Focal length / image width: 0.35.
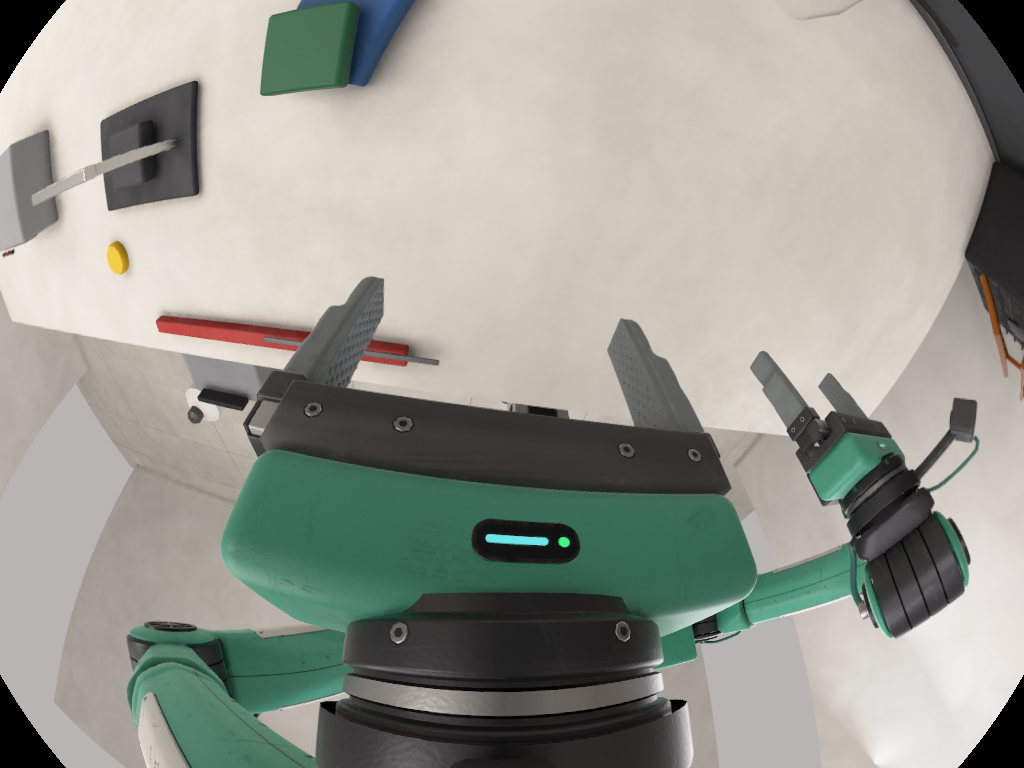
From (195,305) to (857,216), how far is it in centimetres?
117.7

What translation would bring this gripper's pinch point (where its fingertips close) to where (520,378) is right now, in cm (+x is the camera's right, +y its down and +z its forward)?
(1.8, 2.3, 41.6)

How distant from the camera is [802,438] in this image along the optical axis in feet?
0.624

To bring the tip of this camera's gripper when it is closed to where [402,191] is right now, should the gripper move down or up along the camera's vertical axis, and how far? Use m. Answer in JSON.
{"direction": "up", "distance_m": 0.204}

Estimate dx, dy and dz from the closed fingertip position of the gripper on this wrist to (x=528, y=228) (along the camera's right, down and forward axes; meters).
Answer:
(0.025, -0.163, 0.255)

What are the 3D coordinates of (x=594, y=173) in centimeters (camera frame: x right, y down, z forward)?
(9.9, -25.4, 36.8)

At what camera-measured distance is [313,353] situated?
0.326 feet

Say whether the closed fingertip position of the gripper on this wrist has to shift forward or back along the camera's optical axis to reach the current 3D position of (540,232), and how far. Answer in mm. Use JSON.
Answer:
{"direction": "forward", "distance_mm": 259}

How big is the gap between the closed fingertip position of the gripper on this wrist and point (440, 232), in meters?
0.313

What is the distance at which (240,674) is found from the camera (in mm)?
183

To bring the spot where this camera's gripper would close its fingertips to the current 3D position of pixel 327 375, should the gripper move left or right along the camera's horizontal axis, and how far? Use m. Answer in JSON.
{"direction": "left", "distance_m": 0.052}

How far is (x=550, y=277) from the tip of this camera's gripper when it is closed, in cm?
32.5

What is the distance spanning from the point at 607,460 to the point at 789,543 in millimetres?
2419

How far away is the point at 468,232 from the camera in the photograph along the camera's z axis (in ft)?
1.372

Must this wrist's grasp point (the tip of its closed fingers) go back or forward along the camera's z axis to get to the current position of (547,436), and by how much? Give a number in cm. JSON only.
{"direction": "back", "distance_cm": 8.4}

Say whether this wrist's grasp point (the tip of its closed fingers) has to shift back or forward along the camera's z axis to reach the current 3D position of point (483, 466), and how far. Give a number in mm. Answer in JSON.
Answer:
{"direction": "back", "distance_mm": 94}

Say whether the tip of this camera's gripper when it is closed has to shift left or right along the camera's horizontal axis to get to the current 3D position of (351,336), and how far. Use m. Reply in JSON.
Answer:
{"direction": "left", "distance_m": 0.052}

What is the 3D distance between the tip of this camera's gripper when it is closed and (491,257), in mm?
311

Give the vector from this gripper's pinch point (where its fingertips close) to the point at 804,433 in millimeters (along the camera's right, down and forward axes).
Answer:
(211, 67, 27)

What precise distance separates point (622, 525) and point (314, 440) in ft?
0.206
